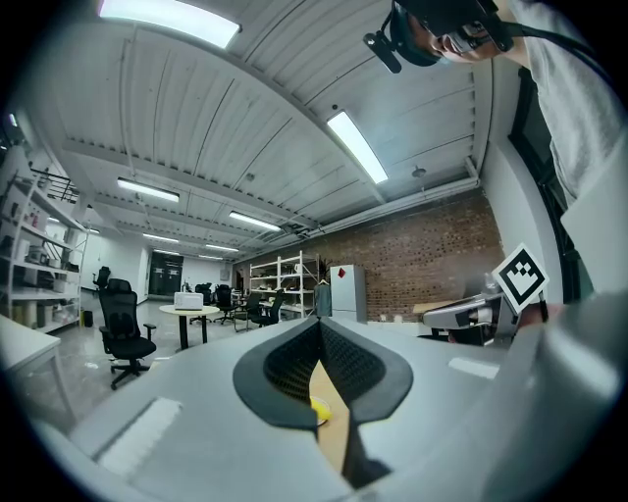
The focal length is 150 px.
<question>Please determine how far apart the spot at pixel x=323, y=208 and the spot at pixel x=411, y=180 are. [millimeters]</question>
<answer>Looks like 1891 millimeters.</answer>
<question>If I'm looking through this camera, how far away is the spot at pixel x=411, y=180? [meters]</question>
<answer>Around 2.29 meters.</answer>
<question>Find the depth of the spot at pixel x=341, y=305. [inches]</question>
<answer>The spot at pixel x=341, y=305 sits about 102 inches away.</answer>
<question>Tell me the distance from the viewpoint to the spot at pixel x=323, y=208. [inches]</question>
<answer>Roughly 129 inches.</answer>
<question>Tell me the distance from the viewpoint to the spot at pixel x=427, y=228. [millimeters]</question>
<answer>It's roughly 2328 millimeters from the lens.</answer>
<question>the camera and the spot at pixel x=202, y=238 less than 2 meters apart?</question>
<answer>Nope.</answer>
